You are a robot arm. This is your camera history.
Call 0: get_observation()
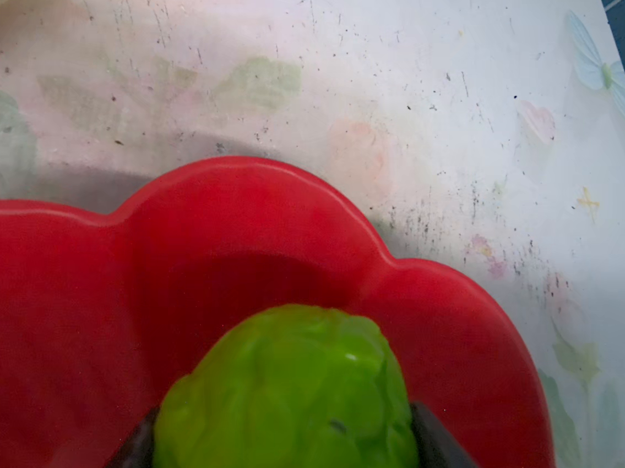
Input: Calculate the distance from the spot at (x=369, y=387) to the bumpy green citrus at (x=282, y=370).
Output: Straight line: 1.7 cm.
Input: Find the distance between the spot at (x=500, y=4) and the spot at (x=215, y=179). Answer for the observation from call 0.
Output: 31.8 cm
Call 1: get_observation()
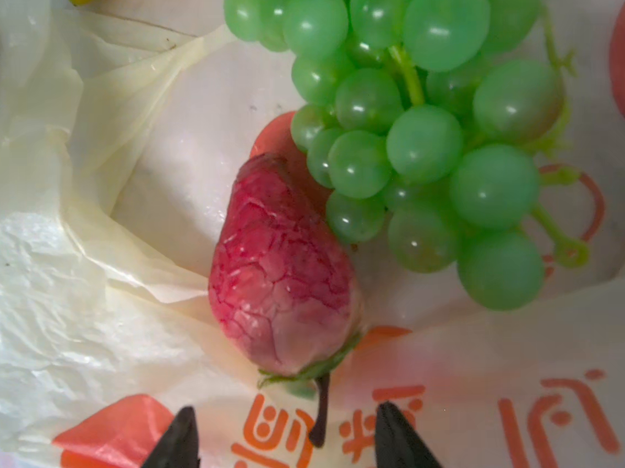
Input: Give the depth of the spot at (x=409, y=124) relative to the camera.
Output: 9.5 cm from the camera.
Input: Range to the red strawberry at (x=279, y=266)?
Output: I'd say 10.9 cm.
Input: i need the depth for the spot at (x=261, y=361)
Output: 11.5 cm or so.
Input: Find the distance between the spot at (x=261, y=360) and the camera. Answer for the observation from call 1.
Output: Roughly 11.5 cm from the viewpoint.
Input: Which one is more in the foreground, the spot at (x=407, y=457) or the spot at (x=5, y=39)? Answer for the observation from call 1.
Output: It looks like the spot at (x=407, y=457) is nearer.
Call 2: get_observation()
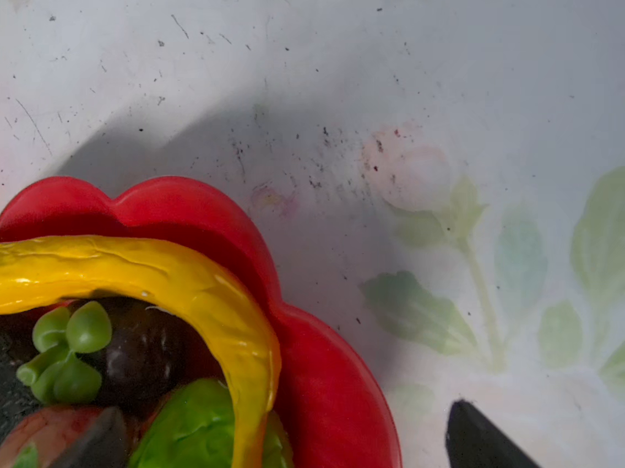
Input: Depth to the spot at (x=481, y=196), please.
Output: Close to 17.2 cm.
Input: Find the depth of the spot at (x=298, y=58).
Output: Depth: 19.0 cm.
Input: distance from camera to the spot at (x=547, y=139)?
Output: About 16.6 cm.
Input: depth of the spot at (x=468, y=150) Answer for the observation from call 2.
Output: I'd estimate 17.3 cm.
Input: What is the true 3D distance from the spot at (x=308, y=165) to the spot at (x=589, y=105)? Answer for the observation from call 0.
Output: Straight line: 29.5 cm.
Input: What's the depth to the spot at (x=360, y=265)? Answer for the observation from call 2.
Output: About 18.3 cm.
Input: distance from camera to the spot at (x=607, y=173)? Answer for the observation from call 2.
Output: I'd estimate 16.1 cm.
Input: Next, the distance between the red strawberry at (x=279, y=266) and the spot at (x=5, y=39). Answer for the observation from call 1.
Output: Roughly 11.4 cm.
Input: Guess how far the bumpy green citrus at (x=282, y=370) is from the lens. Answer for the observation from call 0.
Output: About 7.1 cm from the camera.
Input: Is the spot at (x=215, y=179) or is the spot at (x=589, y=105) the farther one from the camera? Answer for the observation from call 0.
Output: My answer is the spot at (x=589, y=105).
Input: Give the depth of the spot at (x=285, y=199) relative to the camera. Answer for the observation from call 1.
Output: I'd say 11.6 cm.
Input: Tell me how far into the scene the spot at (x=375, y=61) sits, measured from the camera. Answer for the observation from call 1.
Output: Roughly 10.8 cm from the viewpoint.
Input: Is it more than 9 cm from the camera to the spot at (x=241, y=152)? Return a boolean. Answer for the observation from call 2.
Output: True
